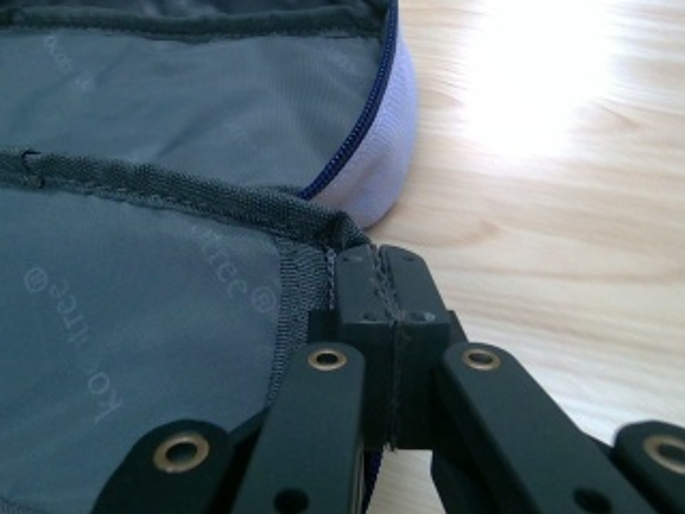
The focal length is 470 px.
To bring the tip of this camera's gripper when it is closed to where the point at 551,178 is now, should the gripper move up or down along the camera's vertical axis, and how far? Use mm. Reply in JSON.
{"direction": "up", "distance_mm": 35}

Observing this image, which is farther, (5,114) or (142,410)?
(5,114)

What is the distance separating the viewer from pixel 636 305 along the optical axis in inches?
5.75

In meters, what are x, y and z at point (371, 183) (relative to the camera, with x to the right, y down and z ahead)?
(0.009, -0.024, 0.152)

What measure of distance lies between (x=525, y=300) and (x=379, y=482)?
0.234ft

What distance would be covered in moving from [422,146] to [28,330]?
0.147 metres

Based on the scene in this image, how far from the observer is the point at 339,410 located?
6.1cm

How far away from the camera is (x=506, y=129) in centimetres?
18.6

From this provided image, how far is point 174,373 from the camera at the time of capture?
0.121 meters

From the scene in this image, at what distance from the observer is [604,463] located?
51 mm

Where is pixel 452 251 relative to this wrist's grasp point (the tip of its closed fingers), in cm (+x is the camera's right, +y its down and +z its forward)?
(3.0, -0.8, 4.7)

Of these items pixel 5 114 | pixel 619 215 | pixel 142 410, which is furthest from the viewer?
pixel 5 114

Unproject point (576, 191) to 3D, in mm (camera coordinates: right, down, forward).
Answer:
(85, -24, 169)

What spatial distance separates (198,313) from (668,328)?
0.464 feet

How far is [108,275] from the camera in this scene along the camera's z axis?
0.144 metres

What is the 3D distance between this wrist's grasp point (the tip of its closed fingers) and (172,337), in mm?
59

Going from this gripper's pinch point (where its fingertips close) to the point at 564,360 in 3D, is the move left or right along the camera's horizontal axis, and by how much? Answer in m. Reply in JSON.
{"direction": "right", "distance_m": 0.058}

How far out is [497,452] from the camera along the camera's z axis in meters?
0.054

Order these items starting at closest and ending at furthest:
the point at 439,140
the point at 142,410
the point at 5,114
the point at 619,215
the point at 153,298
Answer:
the point at 142,410 → the point at 153,298 → the point at 619,215 → the point at 439,140 → the point at 5,114

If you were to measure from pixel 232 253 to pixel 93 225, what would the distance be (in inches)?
2.13

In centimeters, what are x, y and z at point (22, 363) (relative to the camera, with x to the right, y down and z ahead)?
(-8.8, 2.9, 12.6)

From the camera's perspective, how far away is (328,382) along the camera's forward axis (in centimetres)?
6.6

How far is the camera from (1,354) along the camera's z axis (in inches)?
5.08

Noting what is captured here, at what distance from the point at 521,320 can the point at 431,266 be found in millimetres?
33

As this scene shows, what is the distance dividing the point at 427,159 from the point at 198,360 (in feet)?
0.367

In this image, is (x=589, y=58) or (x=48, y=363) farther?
(x=589, y=58)
